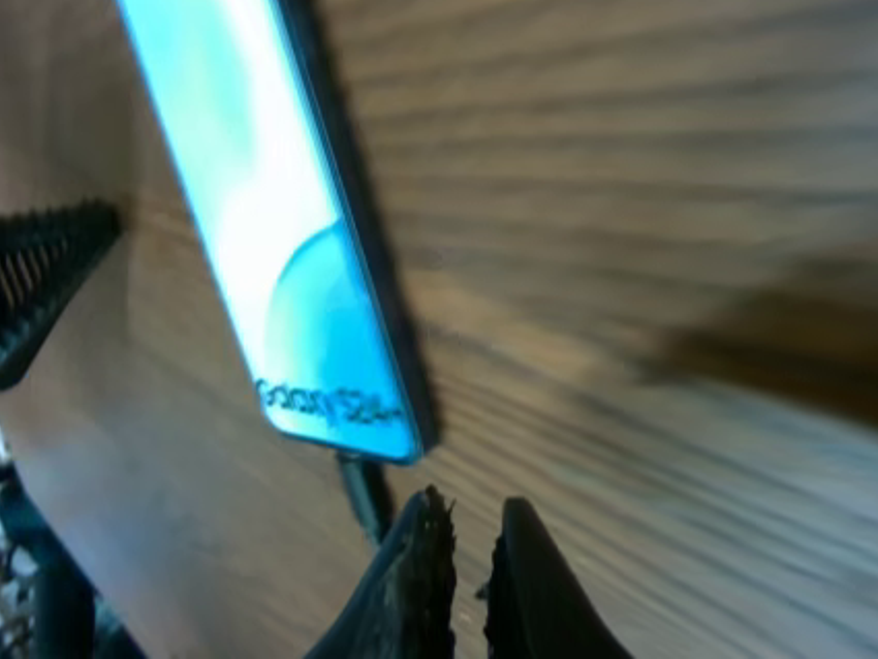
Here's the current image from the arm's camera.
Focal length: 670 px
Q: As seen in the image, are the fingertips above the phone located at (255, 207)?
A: no
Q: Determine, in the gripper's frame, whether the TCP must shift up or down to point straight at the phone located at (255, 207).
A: up
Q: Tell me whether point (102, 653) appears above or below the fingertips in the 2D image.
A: below
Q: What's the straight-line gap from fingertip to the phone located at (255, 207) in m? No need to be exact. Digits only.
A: 0.10
